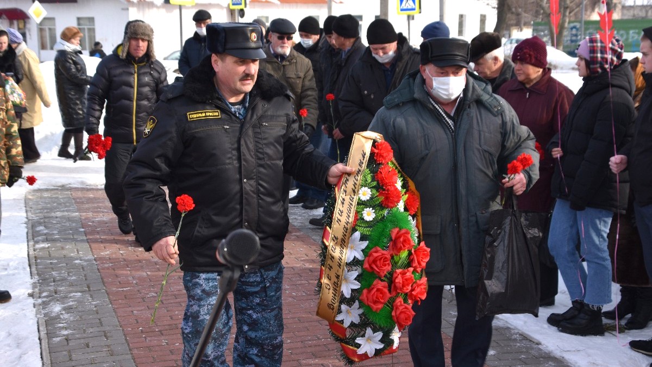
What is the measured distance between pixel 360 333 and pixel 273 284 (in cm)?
52

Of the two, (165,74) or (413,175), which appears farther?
(165,74)

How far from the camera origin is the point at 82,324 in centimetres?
589

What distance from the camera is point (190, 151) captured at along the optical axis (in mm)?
3895

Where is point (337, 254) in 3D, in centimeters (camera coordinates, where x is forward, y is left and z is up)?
(408, -6, -36)

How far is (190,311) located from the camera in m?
3.94

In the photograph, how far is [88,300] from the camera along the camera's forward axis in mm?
6480

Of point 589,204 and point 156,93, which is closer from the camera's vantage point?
point 589,204

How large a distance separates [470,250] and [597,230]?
1.80 metres

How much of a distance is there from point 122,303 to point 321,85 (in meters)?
4.39

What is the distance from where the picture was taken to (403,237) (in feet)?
13.0

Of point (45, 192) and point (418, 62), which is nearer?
point (418, 62)

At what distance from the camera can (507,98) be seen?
6227 mm

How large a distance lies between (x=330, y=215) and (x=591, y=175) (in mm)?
2195

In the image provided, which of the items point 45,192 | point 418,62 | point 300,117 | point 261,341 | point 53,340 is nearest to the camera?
point 261,341

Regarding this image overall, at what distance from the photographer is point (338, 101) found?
772 cm

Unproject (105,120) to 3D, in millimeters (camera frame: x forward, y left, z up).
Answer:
(8305, 2287, 647)

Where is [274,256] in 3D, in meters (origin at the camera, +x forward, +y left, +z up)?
(4.09, 0.26, -0.37)

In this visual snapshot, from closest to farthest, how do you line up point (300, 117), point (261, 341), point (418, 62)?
1. point (261, 341)
2. point (418, 62)
3. point (300, 117)

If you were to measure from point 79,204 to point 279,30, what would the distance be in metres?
3.87

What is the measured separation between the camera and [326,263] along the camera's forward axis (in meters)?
4.12

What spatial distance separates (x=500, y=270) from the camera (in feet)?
13.8

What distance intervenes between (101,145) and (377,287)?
4.04 metres
